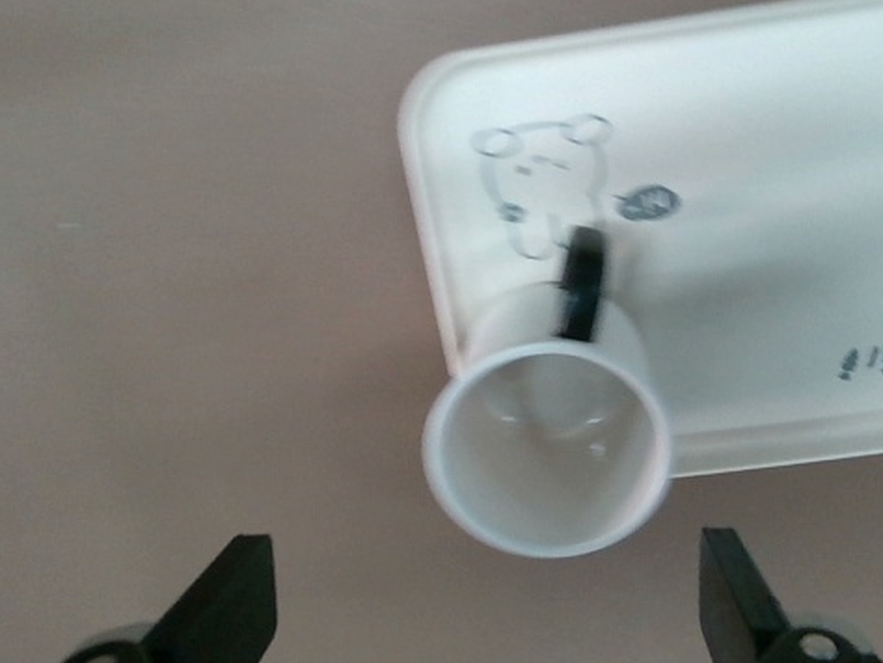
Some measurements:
distance left right from fingers to the black loop handle located at (587, 246)?
A. right 0.033 m B. left 0.033 m
A. right 0.033 m
How far forward until the jaws are level with the black loop handle located at (587, 246)?
A. 0.076 m B. 0.805 m C. 0.167 m D. 0.366 m
C. 0.167 m
In this image, is the cup located at (544, 434) less than 0.088 m from the tips of the fingers?
A. Yes B. No
B. No
